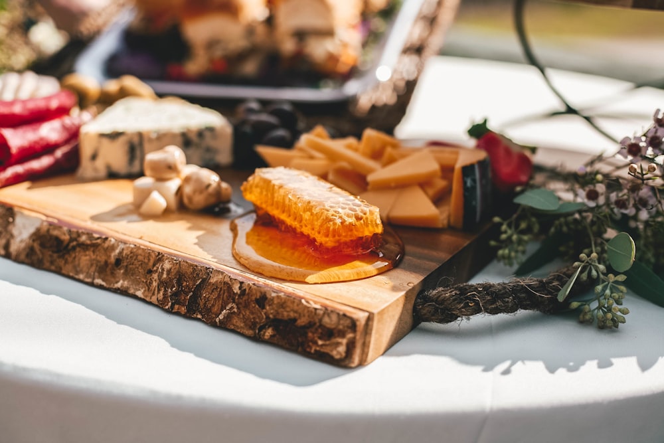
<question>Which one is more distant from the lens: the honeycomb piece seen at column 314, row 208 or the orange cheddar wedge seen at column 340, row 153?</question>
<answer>The orange cheddar wedge</answer>
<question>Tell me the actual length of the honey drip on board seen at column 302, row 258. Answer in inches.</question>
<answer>About 3.5 in</answer>
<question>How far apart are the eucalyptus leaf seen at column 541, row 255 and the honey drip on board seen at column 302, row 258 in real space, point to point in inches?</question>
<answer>About 6.0 in</answer>
